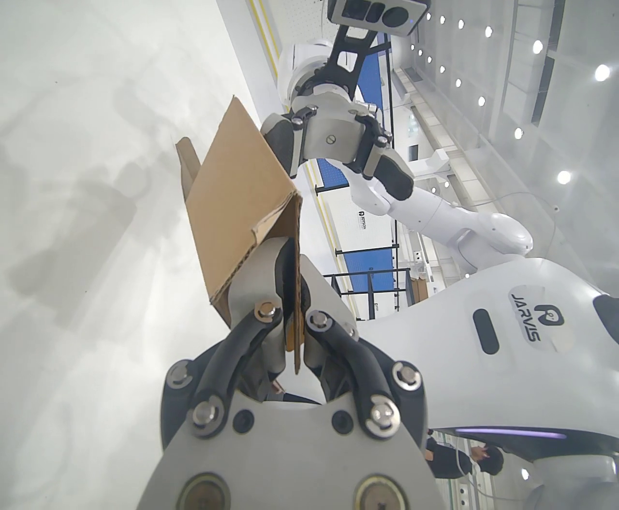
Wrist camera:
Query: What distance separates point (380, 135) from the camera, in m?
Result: That's 0.187 m.
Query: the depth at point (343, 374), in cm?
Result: Point (343, 374) sits about 7.6 cm away.
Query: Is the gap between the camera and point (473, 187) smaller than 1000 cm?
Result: Yes.
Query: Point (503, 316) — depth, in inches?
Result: 12.3 in.
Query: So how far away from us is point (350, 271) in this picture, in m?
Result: The camera is 3.845 m from point (350, 271).
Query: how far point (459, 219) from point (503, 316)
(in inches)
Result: Looks like 9.3 in.
